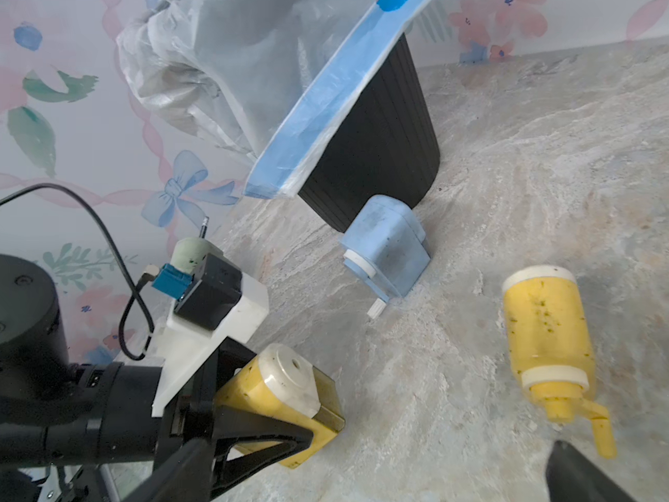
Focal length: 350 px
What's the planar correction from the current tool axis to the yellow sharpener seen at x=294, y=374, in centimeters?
Left 6.7 centimetres; down 9.5 centimetres
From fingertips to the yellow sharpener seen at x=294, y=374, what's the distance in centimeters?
Around 17.4 centimetres
